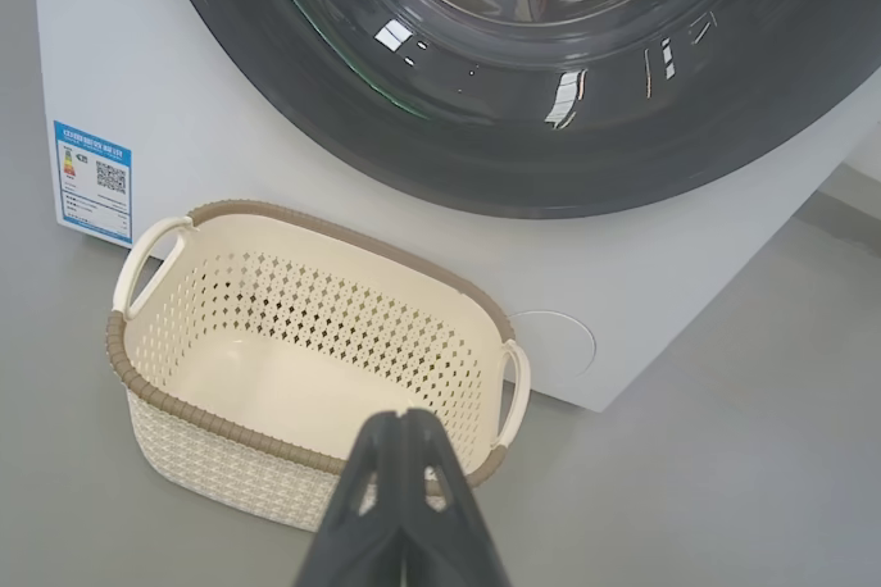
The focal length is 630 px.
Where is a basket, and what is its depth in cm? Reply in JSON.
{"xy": [293, 331], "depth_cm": 57.6}
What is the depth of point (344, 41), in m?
0.393
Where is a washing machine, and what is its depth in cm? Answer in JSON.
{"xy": [543, 68], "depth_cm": 41.6}
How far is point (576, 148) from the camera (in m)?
0.405
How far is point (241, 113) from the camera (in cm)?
46.1
